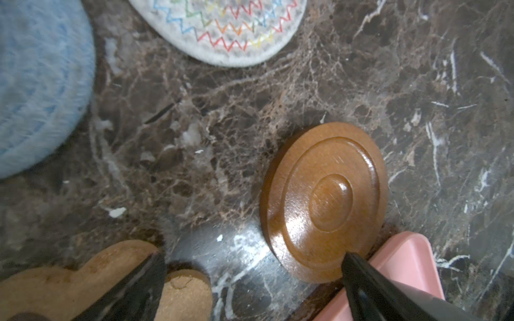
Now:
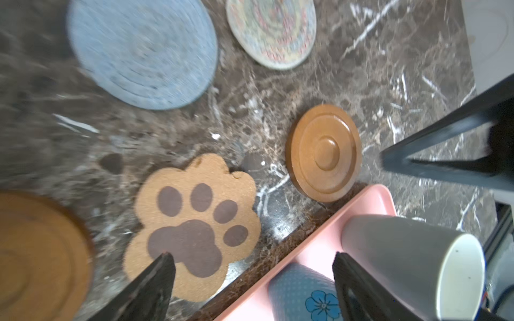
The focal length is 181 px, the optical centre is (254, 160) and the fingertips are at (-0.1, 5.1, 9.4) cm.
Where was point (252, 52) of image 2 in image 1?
[176, 39]
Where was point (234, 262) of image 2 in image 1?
out of view
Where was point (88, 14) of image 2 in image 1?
out of view
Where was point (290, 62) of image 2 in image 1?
[259, 53]
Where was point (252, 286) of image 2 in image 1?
out of view
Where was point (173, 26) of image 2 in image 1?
out of view
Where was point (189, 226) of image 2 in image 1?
out of view
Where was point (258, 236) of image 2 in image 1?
out of view
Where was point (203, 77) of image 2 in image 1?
[60, 106]
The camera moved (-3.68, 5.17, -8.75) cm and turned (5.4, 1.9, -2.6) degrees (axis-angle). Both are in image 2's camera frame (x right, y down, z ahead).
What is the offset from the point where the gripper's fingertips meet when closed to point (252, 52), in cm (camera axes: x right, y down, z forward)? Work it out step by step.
Match in image 1: (176, 39)
Lens distortion: small
Without the rotation = (176, 39) rotated by (-5.4, -1.9, 2.6) degrees = (178, 58)
Shift in x = 178 - 252 = -74 px
Pixels from centre = 178 - 254 = -76 px
Depth = (focal length · move right - pixels from centre · move ahead) / shift = (181 · (-3.68) - (-76) · (-8.75)) / (-74) = (-666.08 - 665) / (-74) = -1331.08 / (-74) = 18.0 cm
Right of the camera ≈ -0.2 cm
Down from the camera ≈ -10.1 cm
Offset = (right, down, depth) - fingertips = (-0.2, -10.1, 18.0) - (-0.1, 5.1, 9.4) = (-0.1, -15.2, 8.6) cm
Between the fingers? no
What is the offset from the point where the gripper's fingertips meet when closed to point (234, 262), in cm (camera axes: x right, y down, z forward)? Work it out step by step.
Match in image 1: out of view, so can't triangulate
Depth ≈ 18.6 cm
Right of the camera ≈ -2.1 cm
Down from the camera ≈ 9.8 cm
Offset = (right, down, depth) - fingertips = (-2.1, 9.8, 18.6) - (-0.1, 5.1, 9.4) = (-2.0, 4.7, 9.2) cm
Between the fingers? no
